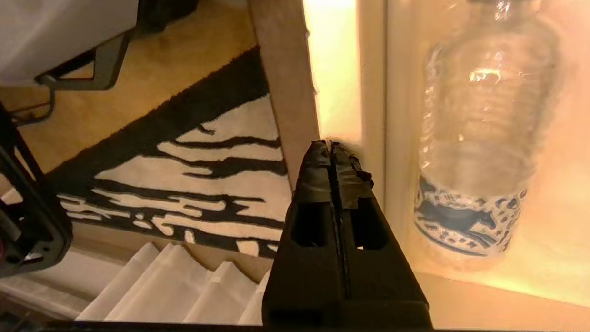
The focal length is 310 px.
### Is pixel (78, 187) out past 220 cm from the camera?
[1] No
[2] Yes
[1] No

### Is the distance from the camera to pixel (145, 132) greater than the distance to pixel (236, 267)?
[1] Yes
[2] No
[2] No

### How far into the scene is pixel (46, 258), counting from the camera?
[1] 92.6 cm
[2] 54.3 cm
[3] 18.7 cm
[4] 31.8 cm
[4] 31.8 cm

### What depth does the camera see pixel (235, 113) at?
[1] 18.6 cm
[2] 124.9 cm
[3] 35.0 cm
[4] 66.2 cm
[4] 66.2 cm

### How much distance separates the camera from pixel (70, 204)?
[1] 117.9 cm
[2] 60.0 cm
[1] 117.9 cm

